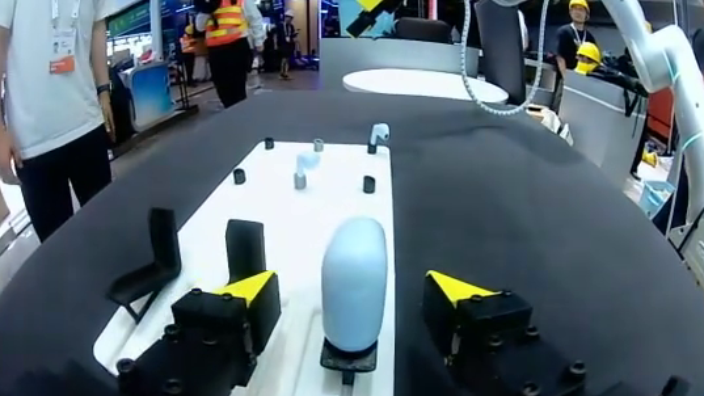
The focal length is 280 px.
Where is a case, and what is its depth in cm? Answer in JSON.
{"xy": [354, 258], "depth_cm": 8.6}
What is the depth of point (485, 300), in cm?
7.5
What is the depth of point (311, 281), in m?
0.142
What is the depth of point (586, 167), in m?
0.296
